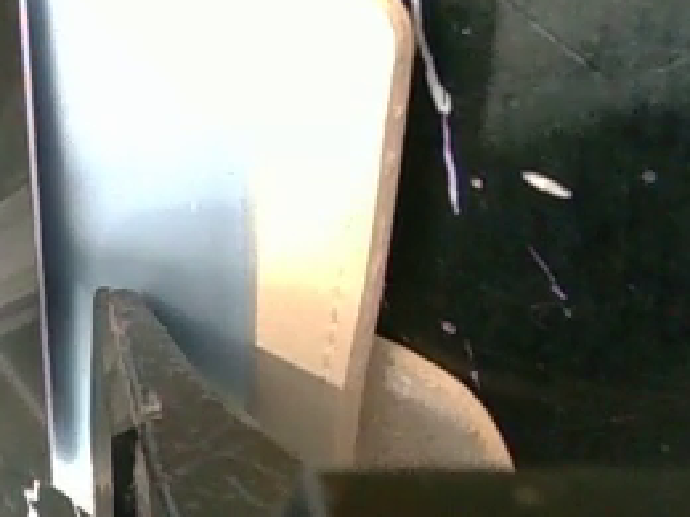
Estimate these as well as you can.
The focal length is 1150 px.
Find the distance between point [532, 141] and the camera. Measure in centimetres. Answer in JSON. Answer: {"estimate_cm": 10.6}
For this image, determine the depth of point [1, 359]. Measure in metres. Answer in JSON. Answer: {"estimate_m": 0.188}
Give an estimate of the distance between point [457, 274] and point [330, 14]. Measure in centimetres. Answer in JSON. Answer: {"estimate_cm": 2.9}
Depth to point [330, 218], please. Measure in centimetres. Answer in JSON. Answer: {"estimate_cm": 12.0}
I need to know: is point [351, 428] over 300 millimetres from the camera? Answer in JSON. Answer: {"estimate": false}
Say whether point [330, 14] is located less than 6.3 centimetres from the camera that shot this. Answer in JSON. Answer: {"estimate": false}
